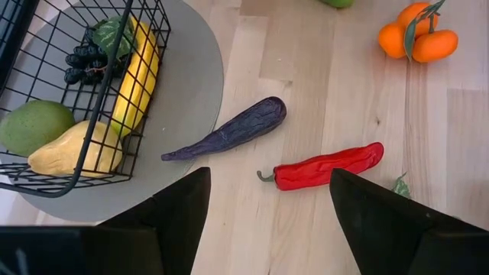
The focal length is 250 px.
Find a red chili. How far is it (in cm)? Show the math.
Pixel: (325, 166)
Opposite edges: (275, 181), (382, 156)
Size in pixels = sqrt((382 - 275)**2 + (181 - 156)**2) = 110 px
Physical size ~ 12.6 cm
Depth = focal length * physical size / size in pixels = 250 * 12.6 / 110 = 28.6 cm
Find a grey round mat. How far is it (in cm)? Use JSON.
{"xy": [195, 91], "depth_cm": 36.1}
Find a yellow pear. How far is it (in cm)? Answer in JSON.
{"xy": [72, 149], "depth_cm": 27.0}
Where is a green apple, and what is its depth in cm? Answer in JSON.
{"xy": [34, 125], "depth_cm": 30.2}
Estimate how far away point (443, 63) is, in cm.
30.6
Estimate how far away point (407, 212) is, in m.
0.066
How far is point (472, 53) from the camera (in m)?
0.302
